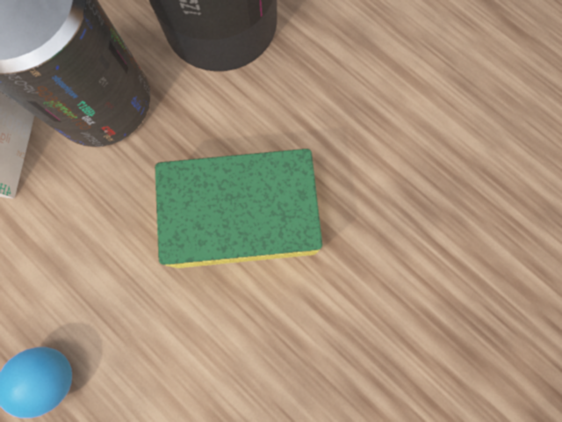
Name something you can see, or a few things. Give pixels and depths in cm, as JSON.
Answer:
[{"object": "sponge", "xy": [237, 208], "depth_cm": 25.1}]

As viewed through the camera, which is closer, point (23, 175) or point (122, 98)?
point (122, 98)

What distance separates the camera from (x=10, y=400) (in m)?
0.230

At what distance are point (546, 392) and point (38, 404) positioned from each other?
1.022 ft

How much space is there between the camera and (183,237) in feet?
0.813

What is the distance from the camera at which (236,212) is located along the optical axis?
251 mm

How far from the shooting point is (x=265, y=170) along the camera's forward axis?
0.256 meters

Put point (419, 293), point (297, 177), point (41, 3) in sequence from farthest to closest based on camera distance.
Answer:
point (419, 293) → point (297, 177) → point (41, 3)

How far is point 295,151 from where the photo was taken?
0.846 feet

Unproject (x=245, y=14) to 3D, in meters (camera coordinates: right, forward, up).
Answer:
(-0.022, 0.257, 0.123)

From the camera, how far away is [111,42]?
23.1cm

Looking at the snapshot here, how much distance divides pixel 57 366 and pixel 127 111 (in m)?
0.164

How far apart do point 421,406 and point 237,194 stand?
18.0cm

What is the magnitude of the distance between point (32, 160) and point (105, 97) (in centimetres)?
9.6

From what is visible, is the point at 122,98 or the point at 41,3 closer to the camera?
the point at 41,3

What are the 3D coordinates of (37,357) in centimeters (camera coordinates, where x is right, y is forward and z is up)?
(-14.3, 24.1, -8.6)

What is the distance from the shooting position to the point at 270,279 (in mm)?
280

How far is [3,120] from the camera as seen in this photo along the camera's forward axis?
271 mm
